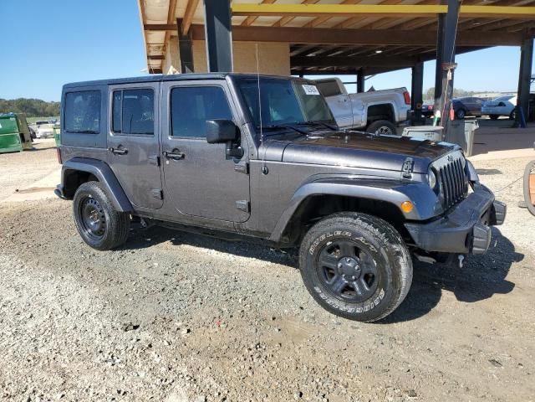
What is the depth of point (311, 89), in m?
4.45
